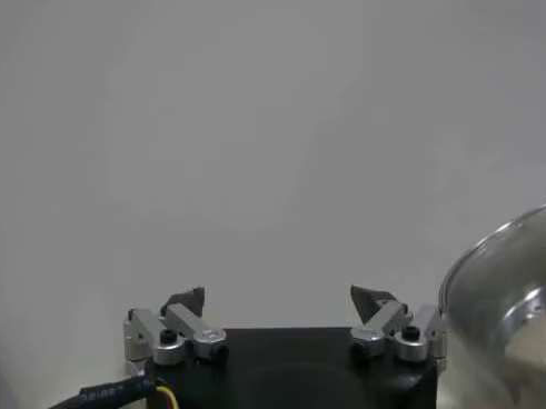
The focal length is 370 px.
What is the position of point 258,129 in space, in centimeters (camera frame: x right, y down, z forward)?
(-2.4, -12.2, 59.8)

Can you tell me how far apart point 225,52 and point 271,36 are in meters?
0.079

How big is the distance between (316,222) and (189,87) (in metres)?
0.307

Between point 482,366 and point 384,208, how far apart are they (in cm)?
37.8

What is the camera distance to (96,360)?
2.157 feet

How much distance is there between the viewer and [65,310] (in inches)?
25.96

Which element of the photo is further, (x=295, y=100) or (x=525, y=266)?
(x=295, y=100)

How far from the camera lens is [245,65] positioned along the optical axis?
1.930 feet

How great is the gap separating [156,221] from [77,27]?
1.165 ft

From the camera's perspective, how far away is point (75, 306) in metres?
0.657

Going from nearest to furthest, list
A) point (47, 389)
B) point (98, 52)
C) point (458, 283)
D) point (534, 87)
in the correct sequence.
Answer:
point (458, 283) < point (534, 87) < point (98, 52) < point (47, 389)

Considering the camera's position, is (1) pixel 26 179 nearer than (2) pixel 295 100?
No

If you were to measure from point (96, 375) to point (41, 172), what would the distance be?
385mm

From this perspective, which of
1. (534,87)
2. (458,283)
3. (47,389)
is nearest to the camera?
(458,283)

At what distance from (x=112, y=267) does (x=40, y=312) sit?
0.580ft

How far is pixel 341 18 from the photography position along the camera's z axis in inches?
22.27

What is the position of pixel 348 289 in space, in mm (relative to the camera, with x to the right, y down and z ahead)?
(125, 141, 609)

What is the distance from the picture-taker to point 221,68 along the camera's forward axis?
592 millimetres

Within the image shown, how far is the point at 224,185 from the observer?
0.614 metres

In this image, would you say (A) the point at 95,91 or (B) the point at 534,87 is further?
(A) the point at 95,91

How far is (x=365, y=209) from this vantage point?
0.598m

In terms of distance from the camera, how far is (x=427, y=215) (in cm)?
59.0

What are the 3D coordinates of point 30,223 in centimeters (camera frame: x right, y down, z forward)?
(-45.0, 3.6, 65.6)
